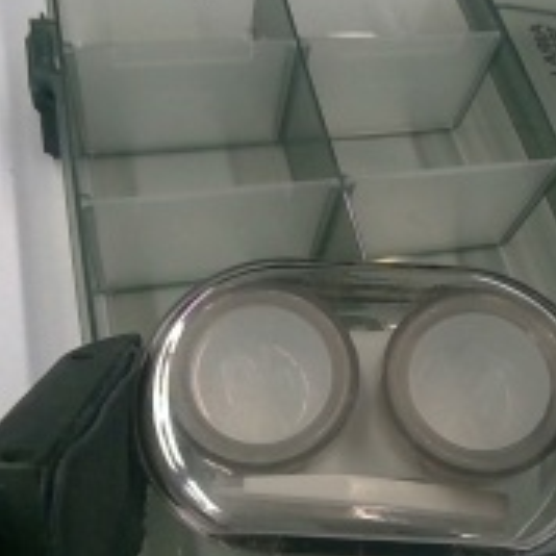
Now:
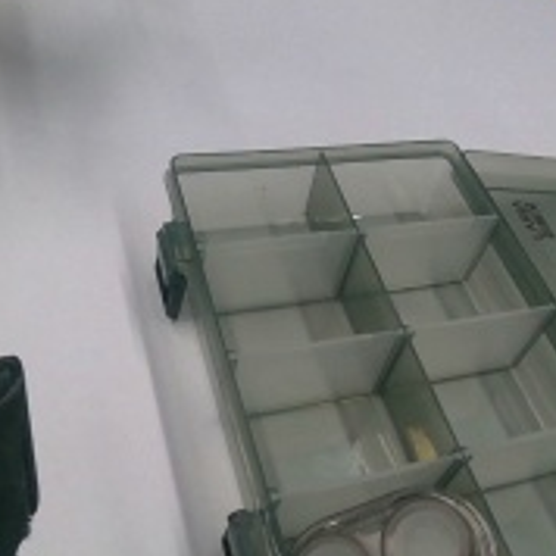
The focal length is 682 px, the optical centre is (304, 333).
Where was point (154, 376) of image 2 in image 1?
[22, 230]
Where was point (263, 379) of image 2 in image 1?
[145, 239]
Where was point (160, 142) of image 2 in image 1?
out of view
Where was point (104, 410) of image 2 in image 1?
out of view
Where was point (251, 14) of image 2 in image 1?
out of view
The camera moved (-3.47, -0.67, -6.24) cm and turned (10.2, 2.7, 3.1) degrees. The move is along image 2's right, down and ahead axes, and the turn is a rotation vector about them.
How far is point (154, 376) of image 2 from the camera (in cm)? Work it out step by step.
In image 1: (22, 230)
Lens distortion: small
Without the rotation = (22, 230) rotated by (-10.2, -2.7, -3.1) degrees = (-16, 368)
Disparity in x = -16 - 154 = -170 px
Pixels from centre = -16 - 304 = -320 px
Depth = (focal length * move right - pixels from centre * move ahead) / disparity = (682 * (-3.47) - (-320) * (-6.24)) / (-170) = (-2366.54 - 1996.8) / (-170) = -4363.34 / (-170) = 25.7 cm
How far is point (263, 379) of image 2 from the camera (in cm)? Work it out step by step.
In image 1: (145, 239)
Lens distortion: small
Without the rotation = (145, 239) rotated by (-10.2, -2.7, -3.1) degrees = (110, 370)
Disparity in x = 110 - 263 = -153 px
Pixels from centre = 110 - 304 = -194 px
Depth = (focal length * move right - pixels from centre * move ahead) / disparity = (682 * (-3.47) - (-194) * (-6.24)) / (-153) = (-2366.54 - 1210.56) / (-153) = -3577.1 / (-153) = 23.4 cm
